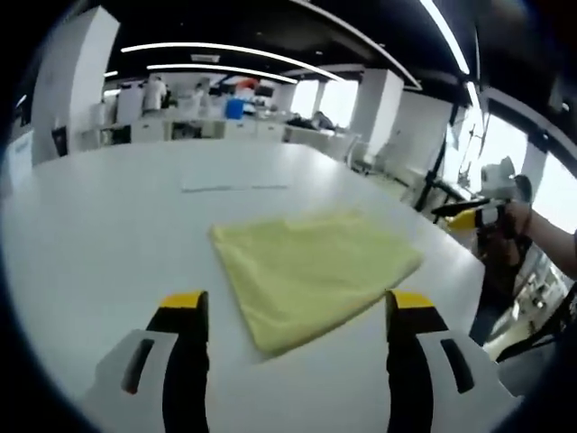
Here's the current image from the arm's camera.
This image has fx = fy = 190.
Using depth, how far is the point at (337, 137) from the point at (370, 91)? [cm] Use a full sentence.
From the point at (337, 137) to the point at (370, 91) it is 245.6cm.
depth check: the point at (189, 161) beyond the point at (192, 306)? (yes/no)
Yes.
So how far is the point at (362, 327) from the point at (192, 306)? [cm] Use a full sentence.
Going straight from the point at (362, 327) to the point at (192, 306) covers 20.8cm.
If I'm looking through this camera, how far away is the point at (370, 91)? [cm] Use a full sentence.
The point at (370, 91) has a depth from the camera of 360.7cm.
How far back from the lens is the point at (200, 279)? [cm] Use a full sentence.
Relative to the camera, the point at (200, 279) sits at a depth of 21.4cm.
